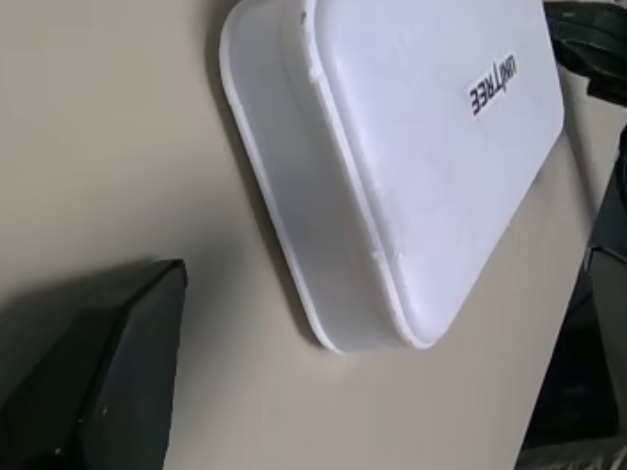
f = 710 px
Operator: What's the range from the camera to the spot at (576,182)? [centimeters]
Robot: Depth: 46.7cm.
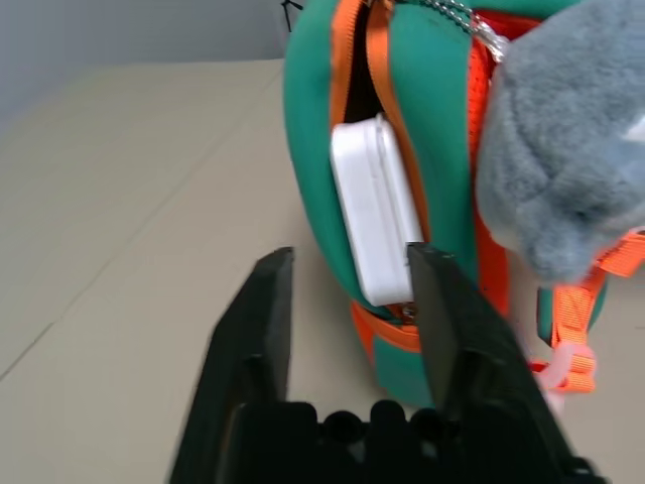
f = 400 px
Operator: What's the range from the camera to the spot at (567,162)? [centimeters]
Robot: Depth: 10.8cm.
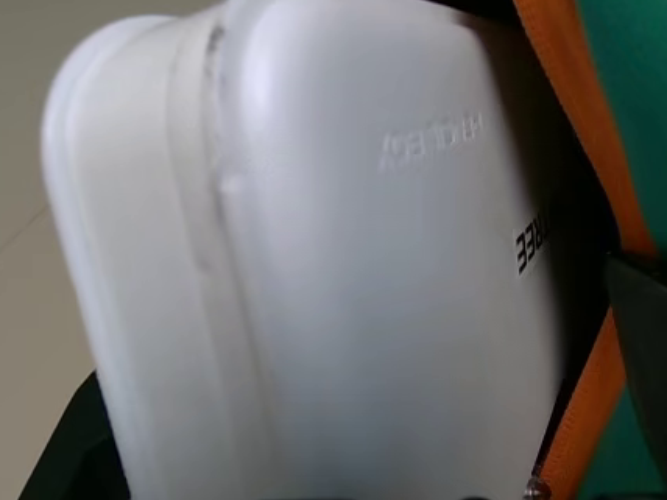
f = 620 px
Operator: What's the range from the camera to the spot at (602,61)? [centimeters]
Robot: Depth: 9.5cm.
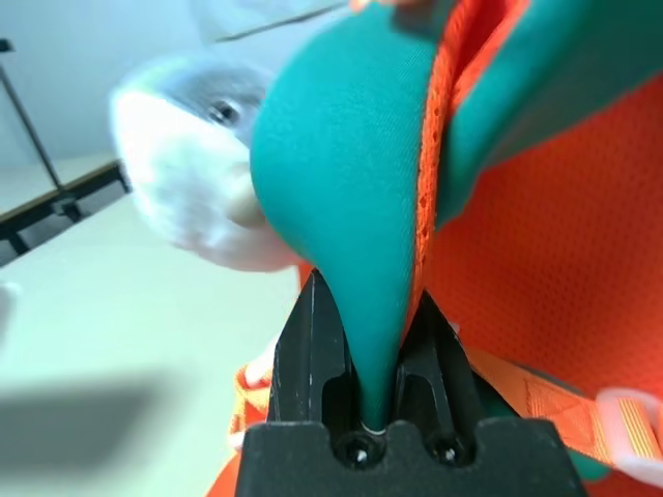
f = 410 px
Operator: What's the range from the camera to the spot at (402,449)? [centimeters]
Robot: Depth: 6.1cm.
